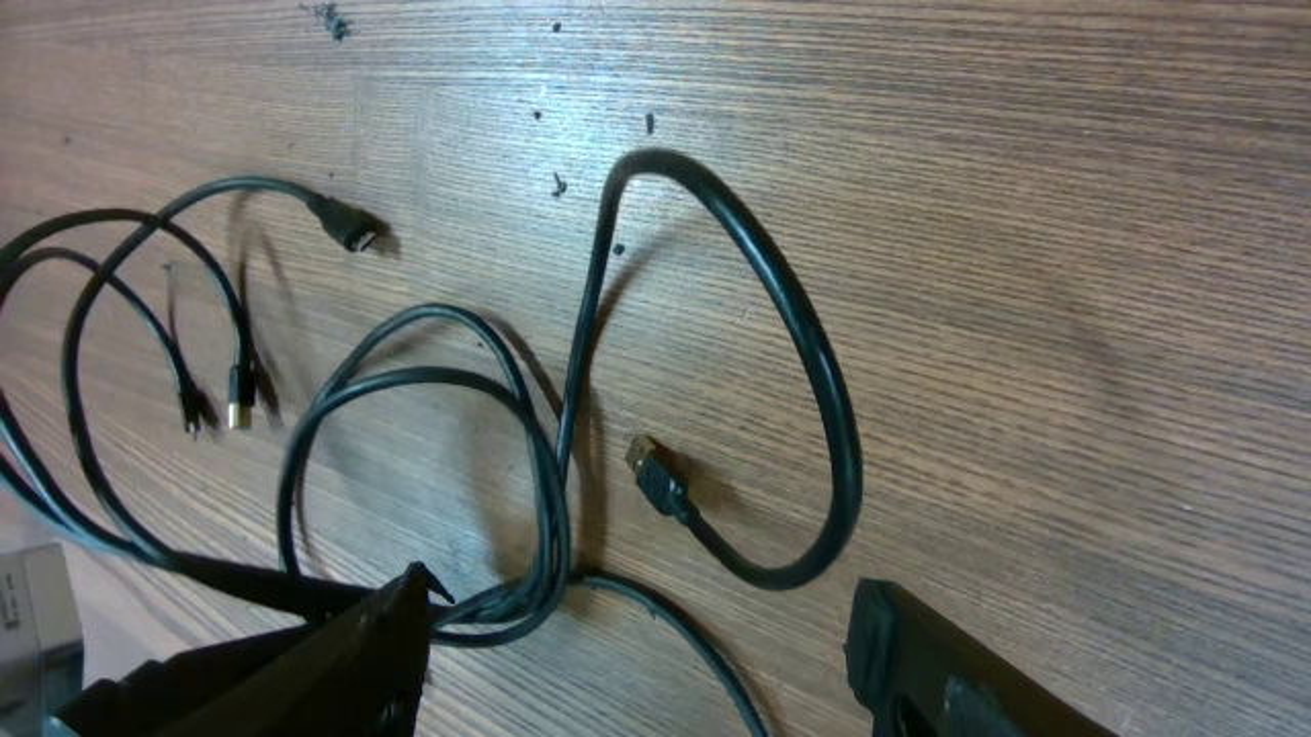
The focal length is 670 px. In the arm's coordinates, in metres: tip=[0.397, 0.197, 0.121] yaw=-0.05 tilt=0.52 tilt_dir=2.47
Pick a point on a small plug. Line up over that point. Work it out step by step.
Small plug: at (353, 226)
Spot straight below the gripper: (821, 428)
Offset right in the picture ≈ -0.197 m
Offset up in the picture ≈ 0.067 m
Picture right, in the arm's axes = (cos(yaw), sin(yaw)) = (cos(-0.05), sin(-0.05)) = (0.999, -0.050)
Picture up, in the arm's axes = (-sin(yaw), cos(yaw)) = (0.050, 0.999)
Move = offset right × picture right + offset up × picture up = -0.197 × (0.999, -0.050) + 0.067 × (0.050, 0.999) = (-0.193, 0.077) m
Goal = tip + move = (0.397, 0.197) + (-0.193, 0.077) = (0.204, 0.274) m
Length of the move = √((-0.193)² + 0.077²) = 0.208 m
Lined up to begin with (within 0.02 m)? 0.208 ≥ 0.02, so no
